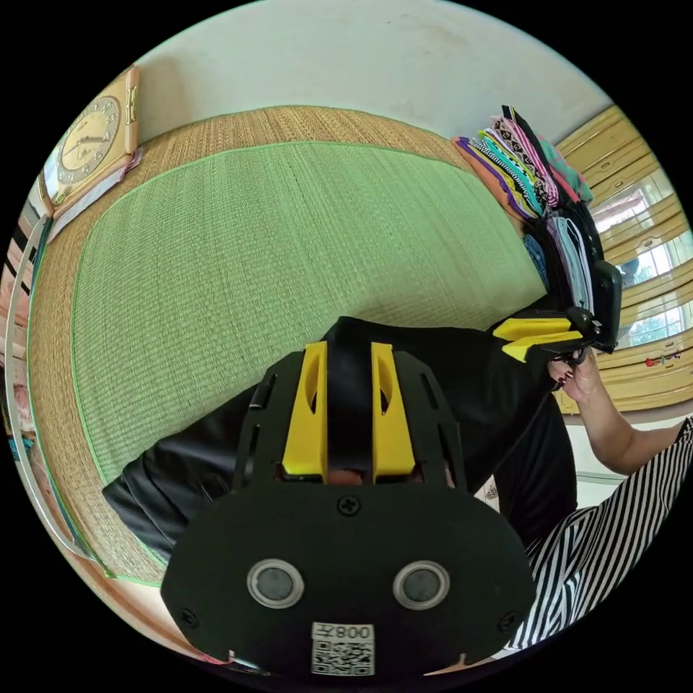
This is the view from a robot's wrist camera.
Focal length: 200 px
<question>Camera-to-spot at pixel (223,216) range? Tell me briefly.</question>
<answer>It's about 0.205 meters away.</answer>
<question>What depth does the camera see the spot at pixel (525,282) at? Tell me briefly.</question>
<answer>That's 0.418 meters.</answer>
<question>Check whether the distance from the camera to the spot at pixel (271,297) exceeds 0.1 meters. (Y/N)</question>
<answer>Y.</answer>
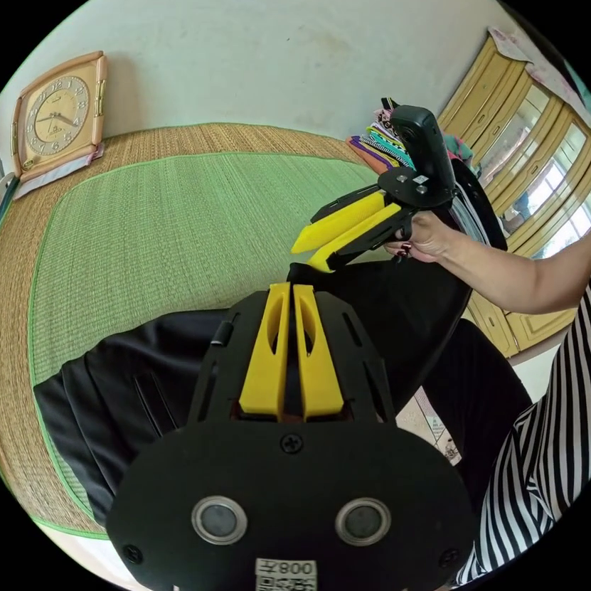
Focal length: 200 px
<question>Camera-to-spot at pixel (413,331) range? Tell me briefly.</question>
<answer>It's about 0.333 meters away.</answer>
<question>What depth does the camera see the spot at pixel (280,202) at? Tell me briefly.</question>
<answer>That's 0.408 meters.</answer>
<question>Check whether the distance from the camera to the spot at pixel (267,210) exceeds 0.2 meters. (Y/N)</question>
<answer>Y.</answer>
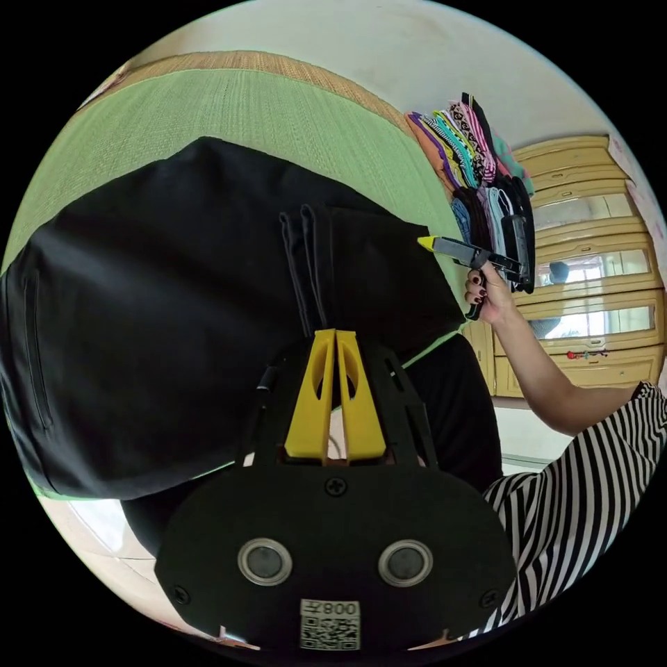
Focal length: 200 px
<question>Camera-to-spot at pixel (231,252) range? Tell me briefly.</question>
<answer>It's about 0.146 meters away.</answer>
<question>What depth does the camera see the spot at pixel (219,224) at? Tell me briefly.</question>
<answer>That's 0.137 meters.</answer>
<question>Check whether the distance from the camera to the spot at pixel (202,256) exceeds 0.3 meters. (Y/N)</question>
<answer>N.</answer>
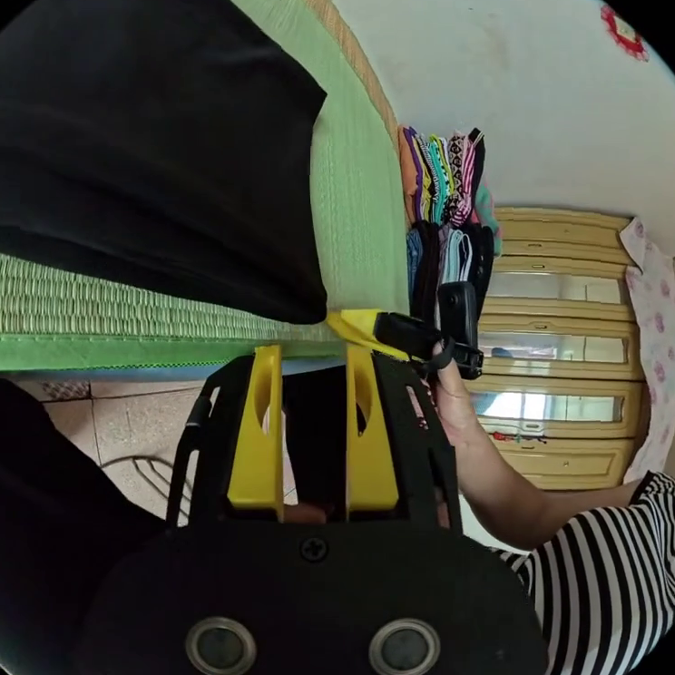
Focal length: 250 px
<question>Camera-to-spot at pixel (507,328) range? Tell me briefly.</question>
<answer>It's about 1.417 meters away.</answer>
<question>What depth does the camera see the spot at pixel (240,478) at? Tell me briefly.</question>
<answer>That's 0.062 meters.</answer>
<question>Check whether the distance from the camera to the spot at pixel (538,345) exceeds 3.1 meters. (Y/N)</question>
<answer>N.</answer>
